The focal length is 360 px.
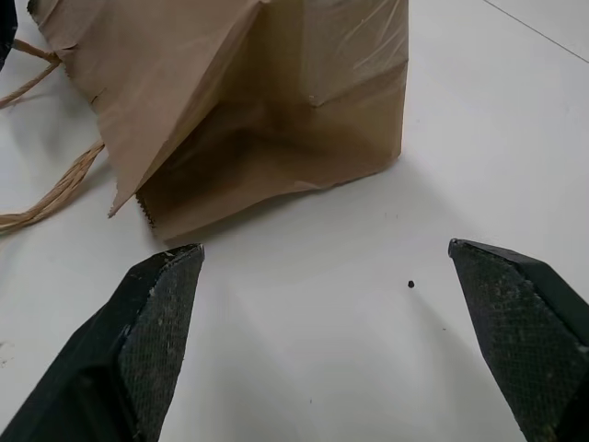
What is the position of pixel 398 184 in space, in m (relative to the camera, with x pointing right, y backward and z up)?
(0.056, -0.186, 0.018)

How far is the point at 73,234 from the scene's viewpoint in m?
0.162

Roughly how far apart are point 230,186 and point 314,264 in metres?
0.051

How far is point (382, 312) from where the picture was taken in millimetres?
145

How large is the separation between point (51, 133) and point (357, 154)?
0.534ft

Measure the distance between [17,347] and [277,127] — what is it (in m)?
0.134

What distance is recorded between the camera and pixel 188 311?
0.091m

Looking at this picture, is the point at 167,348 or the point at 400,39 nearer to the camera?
the point at 167,348

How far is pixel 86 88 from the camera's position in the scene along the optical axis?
190mm

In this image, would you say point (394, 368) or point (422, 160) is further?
point (422, 160)

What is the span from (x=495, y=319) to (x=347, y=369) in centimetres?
6.6

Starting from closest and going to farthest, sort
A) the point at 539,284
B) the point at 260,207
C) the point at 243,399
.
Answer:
the point at 539,284
the point at 243,399
the point at 260,207

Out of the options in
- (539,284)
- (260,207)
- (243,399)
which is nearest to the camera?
(539,284)

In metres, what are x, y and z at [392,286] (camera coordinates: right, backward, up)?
(0.043, -0.152, -0.028)

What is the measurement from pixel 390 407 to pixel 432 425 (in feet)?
0.045

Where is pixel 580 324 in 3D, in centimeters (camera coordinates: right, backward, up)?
(4.9, -6.0, -1.8)

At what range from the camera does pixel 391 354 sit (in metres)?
0.135

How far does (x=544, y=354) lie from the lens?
0.065 metres

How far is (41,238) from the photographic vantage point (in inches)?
6.31

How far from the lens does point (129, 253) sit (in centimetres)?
15.7

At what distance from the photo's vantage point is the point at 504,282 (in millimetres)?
77

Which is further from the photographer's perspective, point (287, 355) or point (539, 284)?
point (287, 355)

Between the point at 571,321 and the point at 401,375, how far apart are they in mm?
80
